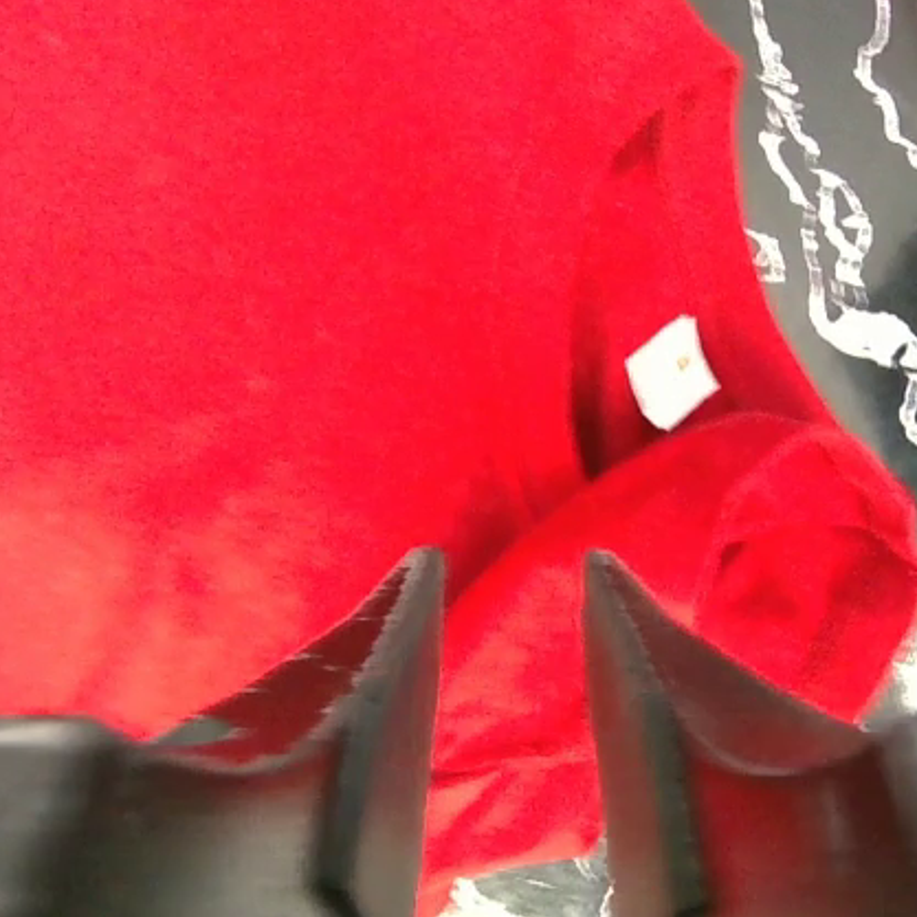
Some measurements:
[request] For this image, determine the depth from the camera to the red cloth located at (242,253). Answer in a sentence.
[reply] Its depth is about 231 mm.
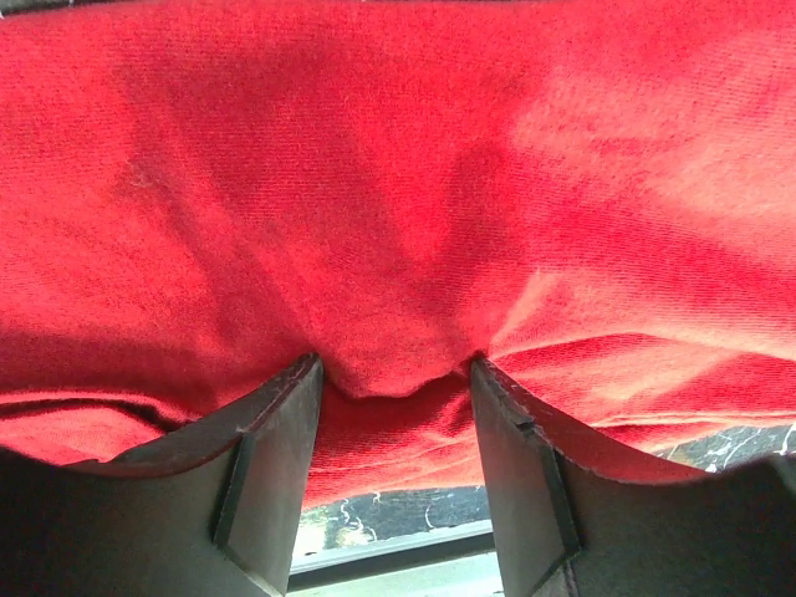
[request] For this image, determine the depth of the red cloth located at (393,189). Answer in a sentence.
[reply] Its depth is about 112 mm.
